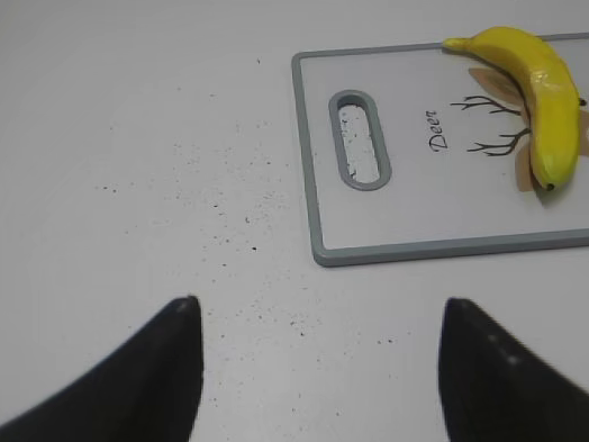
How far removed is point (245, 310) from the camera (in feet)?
1.20

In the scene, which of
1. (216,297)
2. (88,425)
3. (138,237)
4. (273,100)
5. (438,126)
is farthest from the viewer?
(273,100)

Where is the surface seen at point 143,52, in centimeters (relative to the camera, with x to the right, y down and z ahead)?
(-14.2, -15.9, 51.8)

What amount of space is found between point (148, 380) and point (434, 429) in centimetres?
27.1

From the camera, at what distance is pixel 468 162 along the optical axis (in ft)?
1.39

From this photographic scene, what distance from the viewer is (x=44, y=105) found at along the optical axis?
48.0 cm

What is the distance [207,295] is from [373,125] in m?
0.19

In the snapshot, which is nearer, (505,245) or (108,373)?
(108,373)

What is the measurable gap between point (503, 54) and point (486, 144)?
9.3 centimetres

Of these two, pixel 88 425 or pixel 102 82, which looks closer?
pixel 88 425

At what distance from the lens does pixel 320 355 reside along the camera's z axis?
34.7cm

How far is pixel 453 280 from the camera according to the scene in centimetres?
37.4

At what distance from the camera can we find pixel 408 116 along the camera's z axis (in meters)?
0.45

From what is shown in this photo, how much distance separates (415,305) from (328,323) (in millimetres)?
58

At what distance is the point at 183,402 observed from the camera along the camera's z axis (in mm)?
108

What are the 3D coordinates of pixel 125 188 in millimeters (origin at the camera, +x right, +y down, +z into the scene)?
(-129, -25, 426)

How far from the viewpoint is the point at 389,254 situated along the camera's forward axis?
0.38m

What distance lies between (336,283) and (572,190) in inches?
7.52

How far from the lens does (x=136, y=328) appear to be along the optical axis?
1.181 ft

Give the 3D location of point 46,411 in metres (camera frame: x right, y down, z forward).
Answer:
(-0.034, 0.026, 0.078)

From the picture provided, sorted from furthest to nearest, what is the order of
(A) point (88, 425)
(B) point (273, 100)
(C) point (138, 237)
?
(B) point (273, 100), (C) point (138, 237), (A) point (88, 425)

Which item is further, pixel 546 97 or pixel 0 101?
pixel 0 101

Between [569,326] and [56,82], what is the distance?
453 millimetres
